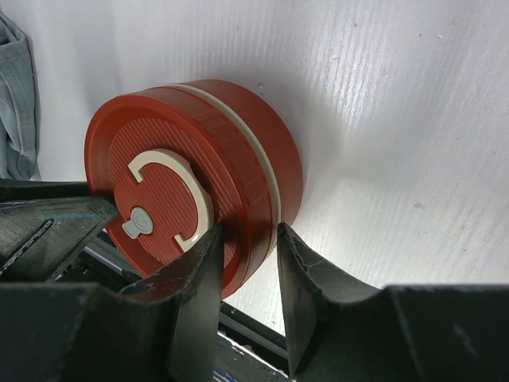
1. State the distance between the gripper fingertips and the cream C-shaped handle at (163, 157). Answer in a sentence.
Measured from the fingertips, the cream C-shaped handle at (163, 157) is 5.2 cm away.
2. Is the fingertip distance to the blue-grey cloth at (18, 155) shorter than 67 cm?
yep
